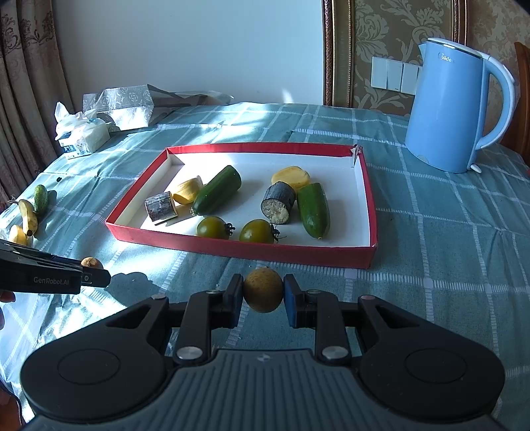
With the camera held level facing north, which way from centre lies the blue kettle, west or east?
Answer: east
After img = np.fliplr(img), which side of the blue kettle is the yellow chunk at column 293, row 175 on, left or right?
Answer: right
